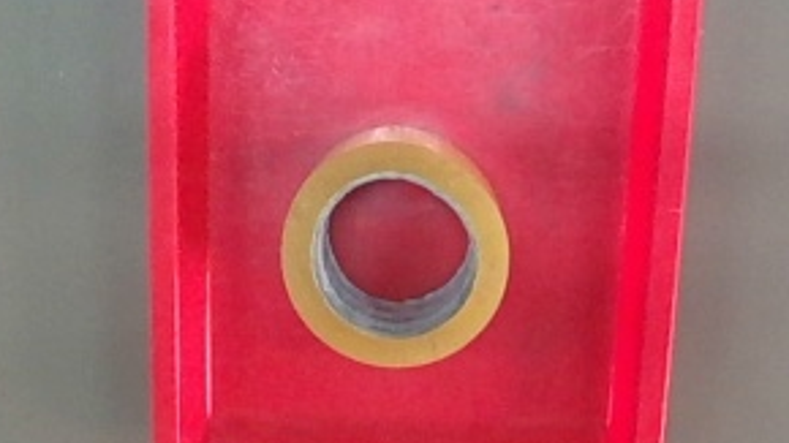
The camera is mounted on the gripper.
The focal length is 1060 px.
What's smaller in real life, the tape or the red tray located at column 501, row 28? Return JSON.
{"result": "tape"}

In the image, should the red tray located at column 501, row 28 move up or down to reach the tape? Return JSON.
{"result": "down"}

To get the red tray located at column 501, row 28 over to the tape, would it have to go right or left in the image? Return JSON.
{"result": "left"}

